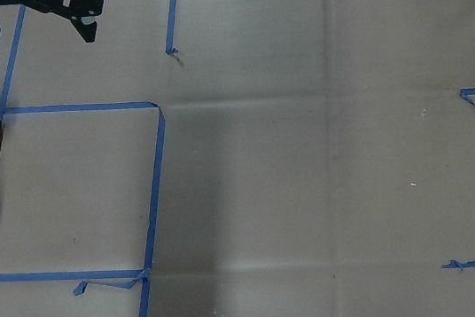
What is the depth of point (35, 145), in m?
0.875
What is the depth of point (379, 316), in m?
0.758
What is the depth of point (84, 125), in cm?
89.1
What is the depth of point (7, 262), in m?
0.810
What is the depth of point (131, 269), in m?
0.797
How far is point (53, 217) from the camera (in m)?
0.833
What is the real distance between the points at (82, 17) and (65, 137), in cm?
39.8
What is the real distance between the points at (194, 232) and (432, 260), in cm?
31.1
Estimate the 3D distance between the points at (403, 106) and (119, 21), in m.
0.456
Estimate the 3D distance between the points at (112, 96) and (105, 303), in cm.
29.2
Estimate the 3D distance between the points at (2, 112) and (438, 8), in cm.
66.2
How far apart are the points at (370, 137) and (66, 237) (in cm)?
43.0
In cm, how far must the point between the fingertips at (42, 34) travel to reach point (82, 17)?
6.3
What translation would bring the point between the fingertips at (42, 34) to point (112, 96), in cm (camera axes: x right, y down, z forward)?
-4.6, 5.2, 33.3
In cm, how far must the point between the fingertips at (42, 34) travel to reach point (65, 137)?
34.6
